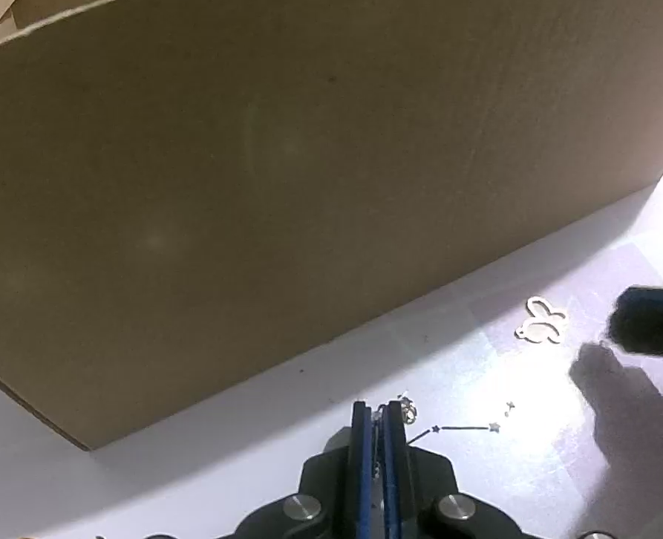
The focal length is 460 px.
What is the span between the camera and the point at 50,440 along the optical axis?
0.121 meters

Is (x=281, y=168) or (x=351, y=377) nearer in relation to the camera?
(x=281, y=168)

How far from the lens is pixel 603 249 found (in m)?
0.174

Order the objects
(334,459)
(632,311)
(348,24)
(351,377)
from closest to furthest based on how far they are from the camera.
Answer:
(348,24)
(334,459)
(632,311)
(351,377)

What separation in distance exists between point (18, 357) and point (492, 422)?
0.128 m

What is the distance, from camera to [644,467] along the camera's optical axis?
0.375 ft

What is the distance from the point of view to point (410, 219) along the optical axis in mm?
115

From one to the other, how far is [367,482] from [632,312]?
9.0cm

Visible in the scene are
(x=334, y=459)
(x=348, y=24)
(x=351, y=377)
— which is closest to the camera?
(x=348, y=24)

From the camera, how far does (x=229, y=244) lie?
0.090 m

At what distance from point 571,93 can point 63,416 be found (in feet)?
0.520

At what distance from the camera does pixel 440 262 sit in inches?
5.65

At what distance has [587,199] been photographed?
170mm

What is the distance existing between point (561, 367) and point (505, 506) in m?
0.053

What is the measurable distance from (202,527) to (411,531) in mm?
68

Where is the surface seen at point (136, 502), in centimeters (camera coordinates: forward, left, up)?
(11.2, 5.8, -6.5)

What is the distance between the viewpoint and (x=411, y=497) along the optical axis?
0.077m

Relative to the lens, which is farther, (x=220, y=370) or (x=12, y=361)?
(x=220, y=370)

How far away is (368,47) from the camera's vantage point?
0.227 ft

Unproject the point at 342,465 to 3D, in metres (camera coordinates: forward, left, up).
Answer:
(0.089, -0.002, -0.041)

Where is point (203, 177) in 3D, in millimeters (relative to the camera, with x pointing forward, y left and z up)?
(74, 22, 16)

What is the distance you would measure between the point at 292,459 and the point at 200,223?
0.074 m
